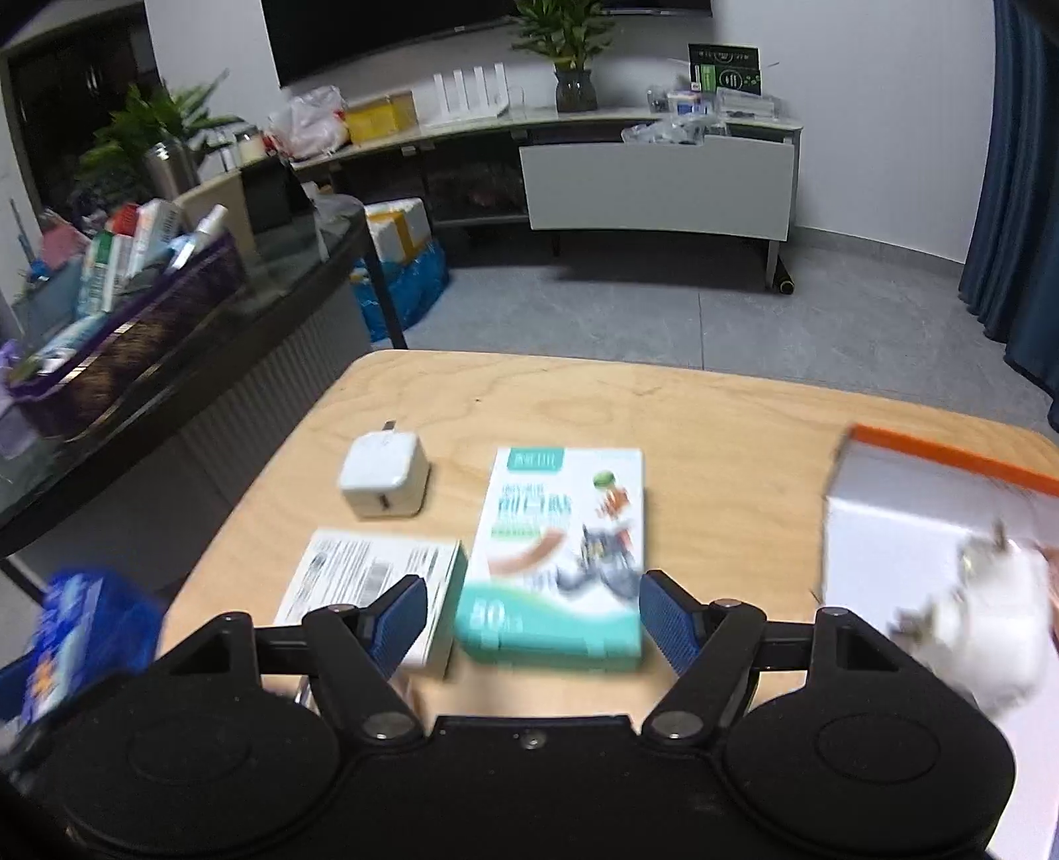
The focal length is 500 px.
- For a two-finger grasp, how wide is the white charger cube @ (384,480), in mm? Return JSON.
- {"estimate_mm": 48}
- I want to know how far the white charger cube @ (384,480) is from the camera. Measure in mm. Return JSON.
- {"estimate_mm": 240}
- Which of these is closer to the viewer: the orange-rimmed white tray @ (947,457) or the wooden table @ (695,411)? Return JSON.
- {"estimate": "orange-rimmed white tray"}
